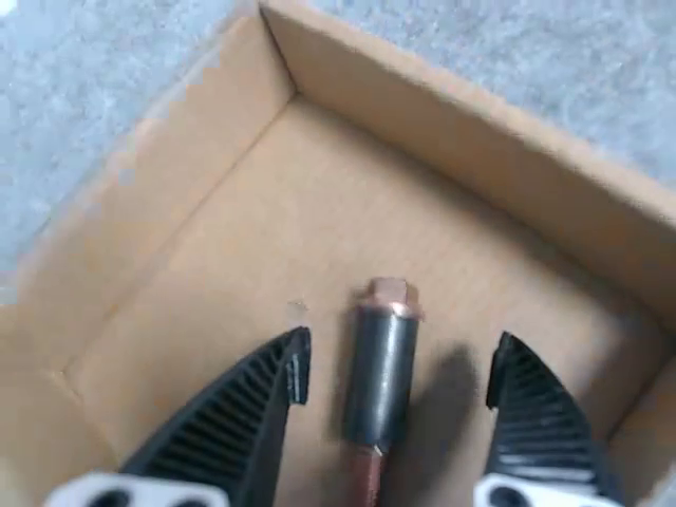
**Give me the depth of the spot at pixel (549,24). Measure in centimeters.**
17.0 centimetres

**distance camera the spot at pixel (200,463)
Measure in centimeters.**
8.1 centimetres

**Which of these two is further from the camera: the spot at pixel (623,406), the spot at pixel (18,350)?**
the spot at pixel (18,350)

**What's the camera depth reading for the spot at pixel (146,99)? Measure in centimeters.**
21.9 centimetres

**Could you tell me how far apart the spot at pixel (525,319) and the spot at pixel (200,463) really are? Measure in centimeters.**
9.6 centimetres

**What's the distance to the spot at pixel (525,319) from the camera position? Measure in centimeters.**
13.8 centimetres

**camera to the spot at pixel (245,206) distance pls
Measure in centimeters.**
18.0 centimetres

